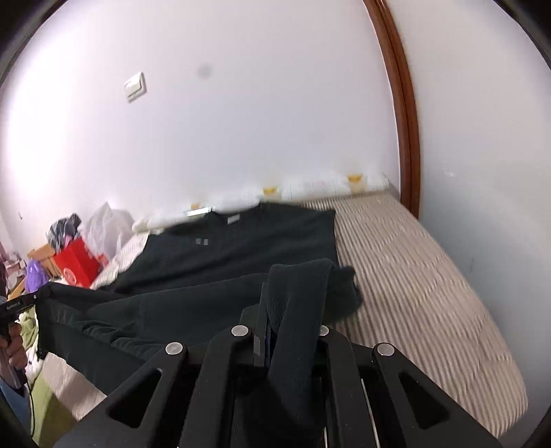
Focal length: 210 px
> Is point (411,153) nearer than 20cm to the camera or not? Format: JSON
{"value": false}
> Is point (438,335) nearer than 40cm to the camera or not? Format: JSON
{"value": true}
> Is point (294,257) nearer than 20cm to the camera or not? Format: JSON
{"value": false}
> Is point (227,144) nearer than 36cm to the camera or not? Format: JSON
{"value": false}
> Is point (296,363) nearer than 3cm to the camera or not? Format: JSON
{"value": false}
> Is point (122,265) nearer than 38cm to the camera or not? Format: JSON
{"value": false}
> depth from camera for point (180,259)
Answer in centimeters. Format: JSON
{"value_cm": 45.2}
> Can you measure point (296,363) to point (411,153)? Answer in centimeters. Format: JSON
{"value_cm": 67.7}
